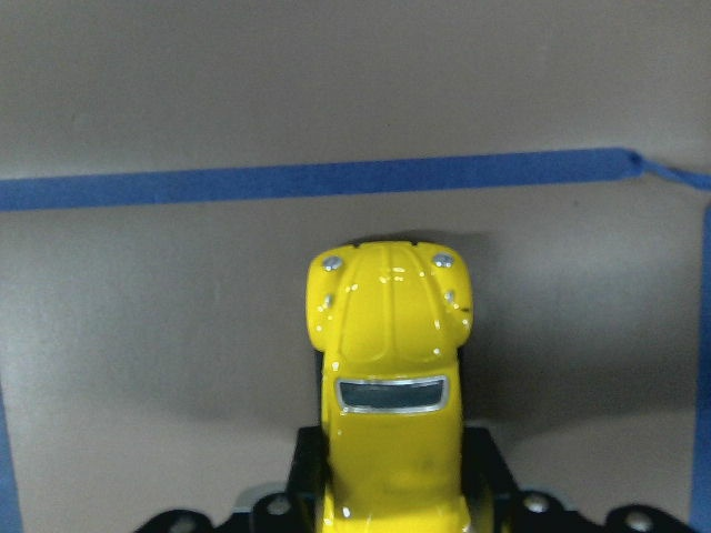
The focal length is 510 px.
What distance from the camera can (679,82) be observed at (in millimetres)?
158

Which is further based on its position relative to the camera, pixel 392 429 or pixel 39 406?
pixel 39 406

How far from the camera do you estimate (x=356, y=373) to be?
0.454 feet

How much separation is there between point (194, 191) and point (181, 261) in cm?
2.3

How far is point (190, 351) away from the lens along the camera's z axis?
0.568 feet

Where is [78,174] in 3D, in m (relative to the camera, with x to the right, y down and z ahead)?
(-0.091, -0.029, 0.165)

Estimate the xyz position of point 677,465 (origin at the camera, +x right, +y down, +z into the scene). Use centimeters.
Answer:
(10.9, 6.9, 17.6)

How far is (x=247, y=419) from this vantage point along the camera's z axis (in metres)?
0.176

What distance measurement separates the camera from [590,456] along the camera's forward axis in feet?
0.577

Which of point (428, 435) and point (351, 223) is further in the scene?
point (351, 223)

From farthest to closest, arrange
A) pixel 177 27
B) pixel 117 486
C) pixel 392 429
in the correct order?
1. pixel 117 486
2. pixel 177 27
3. pixel 392 429

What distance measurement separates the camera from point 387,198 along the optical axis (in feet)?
0.540

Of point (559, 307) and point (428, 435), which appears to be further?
point (559, 307)

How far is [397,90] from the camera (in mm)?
160

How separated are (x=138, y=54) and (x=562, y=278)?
15.2 centimetres

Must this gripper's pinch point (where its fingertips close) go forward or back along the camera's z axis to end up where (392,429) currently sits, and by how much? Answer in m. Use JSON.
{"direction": "back", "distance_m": 0.025}

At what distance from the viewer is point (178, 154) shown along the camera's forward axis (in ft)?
0.538

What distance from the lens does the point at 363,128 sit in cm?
16.2

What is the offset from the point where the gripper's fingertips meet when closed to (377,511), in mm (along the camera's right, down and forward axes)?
(-7, 7, -23)

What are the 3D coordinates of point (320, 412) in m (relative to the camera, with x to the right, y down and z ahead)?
(-0.012, 0.044, 0.155)

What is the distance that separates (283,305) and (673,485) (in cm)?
14.8

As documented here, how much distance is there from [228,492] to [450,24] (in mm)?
172

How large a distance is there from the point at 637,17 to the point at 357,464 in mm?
155

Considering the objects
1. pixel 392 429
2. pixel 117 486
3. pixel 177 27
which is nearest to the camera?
pixel 392 429

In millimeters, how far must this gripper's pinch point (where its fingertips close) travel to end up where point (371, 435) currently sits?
30

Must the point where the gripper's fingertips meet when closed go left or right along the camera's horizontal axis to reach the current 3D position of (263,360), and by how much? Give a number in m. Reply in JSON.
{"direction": "left", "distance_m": 0.044}

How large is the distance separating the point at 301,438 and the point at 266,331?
0.039m
